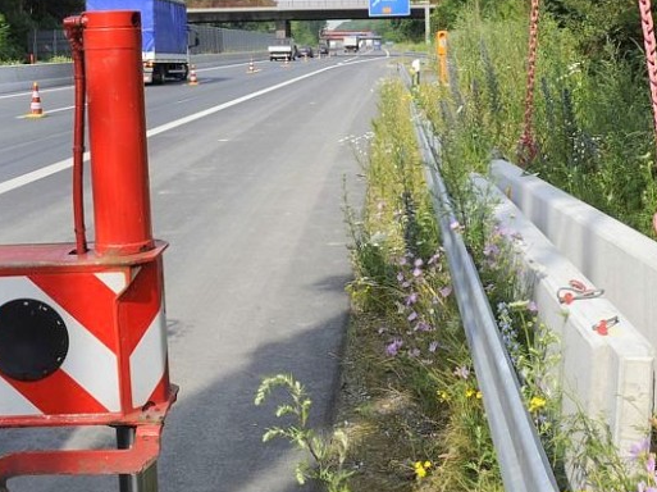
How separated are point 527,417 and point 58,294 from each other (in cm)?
121

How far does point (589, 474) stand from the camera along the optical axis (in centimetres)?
275

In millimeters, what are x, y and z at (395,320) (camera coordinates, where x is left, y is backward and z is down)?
(-395, -6026, 443)

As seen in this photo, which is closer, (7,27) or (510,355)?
(510,355)

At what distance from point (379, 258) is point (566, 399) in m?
3.32

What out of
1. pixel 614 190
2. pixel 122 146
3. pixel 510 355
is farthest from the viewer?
pixel 614 190

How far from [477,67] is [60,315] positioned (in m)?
11.5

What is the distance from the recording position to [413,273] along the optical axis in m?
5.67

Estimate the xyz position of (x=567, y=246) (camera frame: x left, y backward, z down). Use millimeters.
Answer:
(-1174, -4958, 3)

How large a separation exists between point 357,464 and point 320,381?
43.0 inches

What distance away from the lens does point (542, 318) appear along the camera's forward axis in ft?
12.2

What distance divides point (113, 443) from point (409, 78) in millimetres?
15751

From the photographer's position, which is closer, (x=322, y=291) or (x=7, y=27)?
(x=322, y=291)

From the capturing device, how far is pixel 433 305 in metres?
5.28

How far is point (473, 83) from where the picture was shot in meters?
9.15

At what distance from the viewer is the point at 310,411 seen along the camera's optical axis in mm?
4827

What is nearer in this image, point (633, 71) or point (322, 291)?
point (322, 291)

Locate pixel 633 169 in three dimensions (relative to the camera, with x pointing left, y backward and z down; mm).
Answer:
(-1984, -6561, -496)

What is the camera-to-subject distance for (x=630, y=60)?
37.5 ft

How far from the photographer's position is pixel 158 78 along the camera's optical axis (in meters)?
38.9

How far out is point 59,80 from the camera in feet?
125

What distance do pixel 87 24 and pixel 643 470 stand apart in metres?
1.82

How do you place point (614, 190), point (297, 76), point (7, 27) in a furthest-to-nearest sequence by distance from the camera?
point (7, 27), point (297, 76), point (614, 190)
